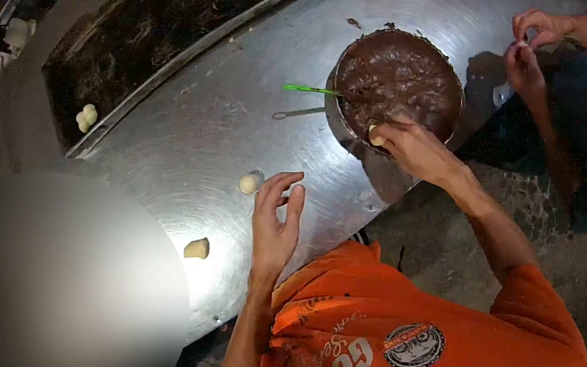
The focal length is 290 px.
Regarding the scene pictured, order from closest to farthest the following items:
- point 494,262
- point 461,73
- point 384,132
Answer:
point 494,262 < point 384,132 < point 461,73

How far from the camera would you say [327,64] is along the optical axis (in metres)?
0.531

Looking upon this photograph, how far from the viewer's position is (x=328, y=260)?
1.573 feet

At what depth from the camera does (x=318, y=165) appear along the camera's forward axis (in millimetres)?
535

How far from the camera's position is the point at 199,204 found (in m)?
0.559

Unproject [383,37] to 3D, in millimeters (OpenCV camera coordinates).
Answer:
(170, -279, 473)

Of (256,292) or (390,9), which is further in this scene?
(390,9)

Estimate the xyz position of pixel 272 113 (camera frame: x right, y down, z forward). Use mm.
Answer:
(-40, -135, 536)

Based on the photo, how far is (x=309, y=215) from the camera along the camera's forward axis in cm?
54.2

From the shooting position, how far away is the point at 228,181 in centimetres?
55.5

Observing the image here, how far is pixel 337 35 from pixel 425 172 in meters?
0.339

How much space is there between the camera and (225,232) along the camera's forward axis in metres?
0.550

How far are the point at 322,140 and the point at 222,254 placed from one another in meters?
0.299

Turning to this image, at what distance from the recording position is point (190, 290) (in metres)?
0.563

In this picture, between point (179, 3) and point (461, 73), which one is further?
point (179, 3)

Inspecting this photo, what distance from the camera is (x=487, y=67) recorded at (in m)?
0.500

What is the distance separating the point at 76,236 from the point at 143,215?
0.241 meters

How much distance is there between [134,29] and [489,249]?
862mm

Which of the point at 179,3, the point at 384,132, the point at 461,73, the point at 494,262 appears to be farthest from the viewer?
the point at 179,3

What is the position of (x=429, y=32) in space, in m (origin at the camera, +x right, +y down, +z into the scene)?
(0.294, -0.331, 0.506)

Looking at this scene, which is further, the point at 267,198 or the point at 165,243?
the point at 165,243

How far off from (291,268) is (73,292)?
0.647 m

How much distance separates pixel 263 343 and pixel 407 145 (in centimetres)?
35.6
